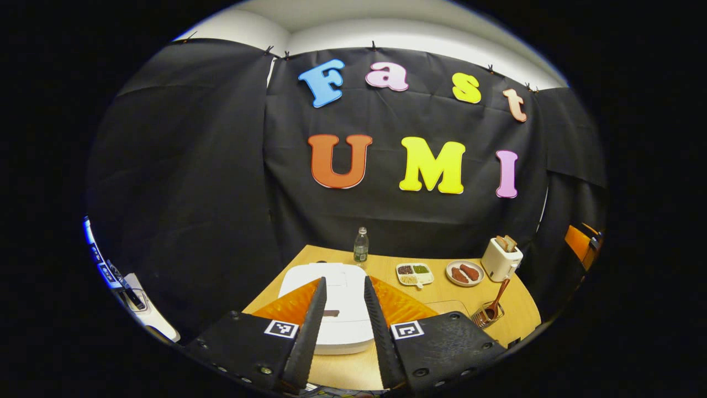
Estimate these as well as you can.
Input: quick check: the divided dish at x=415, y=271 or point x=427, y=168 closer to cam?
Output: divided dish at x=415, y=271
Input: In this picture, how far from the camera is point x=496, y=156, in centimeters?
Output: 66.3
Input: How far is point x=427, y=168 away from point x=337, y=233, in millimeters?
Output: 583
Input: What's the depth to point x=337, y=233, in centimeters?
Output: 89.5
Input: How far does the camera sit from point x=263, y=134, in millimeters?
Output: 821
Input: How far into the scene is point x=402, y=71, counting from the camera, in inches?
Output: 26.1
